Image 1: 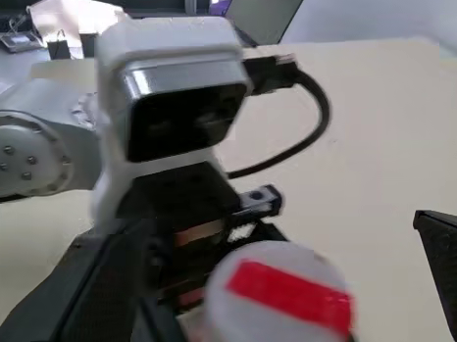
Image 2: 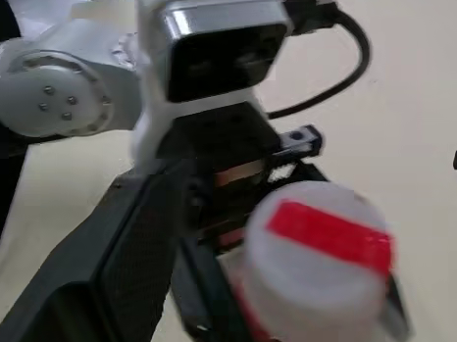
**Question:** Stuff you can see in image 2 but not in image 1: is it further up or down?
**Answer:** down

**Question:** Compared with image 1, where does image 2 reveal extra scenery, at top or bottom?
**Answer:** bottom

